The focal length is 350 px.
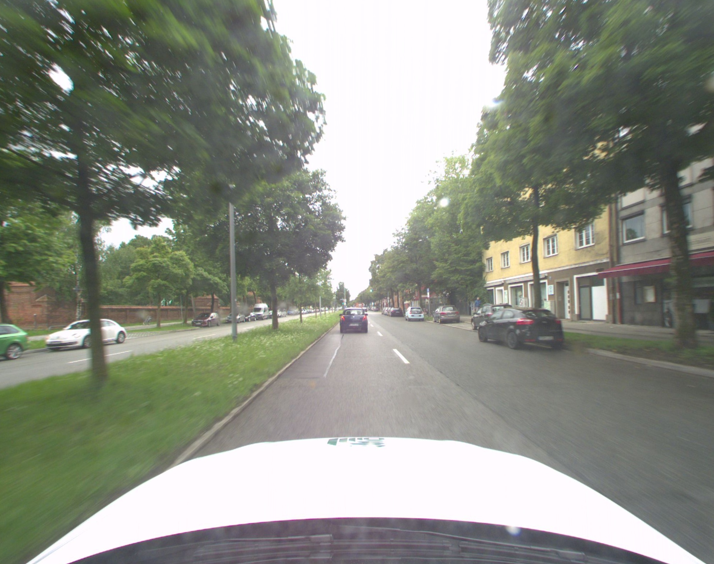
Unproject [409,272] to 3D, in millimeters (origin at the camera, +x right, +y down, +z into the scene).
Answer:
(6273, -1119, 41946)

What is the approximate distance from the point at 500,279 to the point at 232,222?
2758cm

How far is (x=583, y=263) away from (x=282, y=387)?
70.9 ft

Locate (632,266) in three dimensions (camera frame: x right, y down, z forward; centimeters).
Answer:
(1324, -72, 1712)

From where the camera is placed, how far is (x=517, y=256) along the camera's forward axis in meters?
29.9

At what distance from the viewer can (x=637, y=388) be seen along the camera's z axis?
612 cm

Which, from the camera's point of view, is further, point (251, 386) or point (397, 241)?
point (397, 241)

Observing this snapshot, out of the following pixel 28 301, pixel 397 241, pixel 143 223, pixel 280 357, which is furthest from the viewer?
pixel 397 241

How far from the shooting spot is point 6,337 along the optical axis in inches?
525

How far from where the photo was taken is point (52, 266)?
701 inches

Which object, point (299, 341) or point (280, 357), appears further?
point (299, 341)

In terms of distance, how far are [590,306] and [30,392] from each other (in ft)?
81.8

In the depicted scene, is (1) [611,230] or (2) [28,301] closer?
(1) [611,230]

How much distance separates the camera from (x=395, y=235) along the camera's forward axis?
4421cm

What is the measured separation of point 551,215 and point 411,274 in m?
28.7

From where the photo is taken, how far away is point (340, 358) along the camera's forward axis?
10.1m

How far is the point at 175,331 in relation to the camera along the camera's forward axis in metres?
30.5

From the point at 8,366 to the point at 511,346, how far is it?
16549 mm

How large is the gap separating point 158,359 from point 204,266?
1276 inches

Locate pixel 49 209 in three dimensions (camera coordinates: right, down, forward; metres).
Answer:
(-6.54, -1.51, 7.44)

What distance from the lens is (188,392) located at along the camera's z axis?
538cm

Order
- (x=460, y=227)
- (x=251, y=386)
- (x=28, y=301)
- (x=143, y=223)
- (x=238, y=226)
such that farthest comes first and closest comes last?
(x=28, y=301), (x=460, y=227), (x=238, y=226), (x=143, y=223), (x=251, y=386)

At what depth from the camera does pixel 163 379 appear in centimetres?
614
